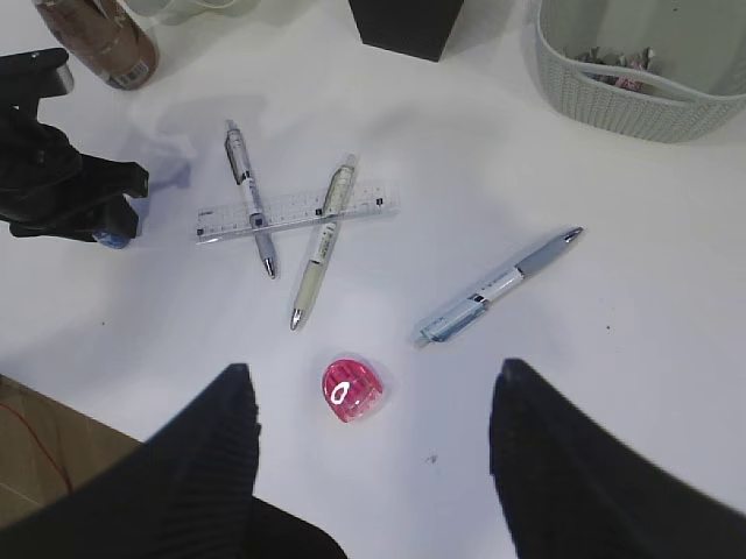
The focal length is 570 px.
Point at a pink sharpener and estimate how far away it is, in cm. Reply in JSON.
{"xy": [353, 391], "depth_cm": 40.4}
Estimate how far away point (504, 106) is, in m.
0.460
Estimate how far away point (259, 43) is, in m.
0.522
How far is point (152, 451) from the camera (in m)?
0.084
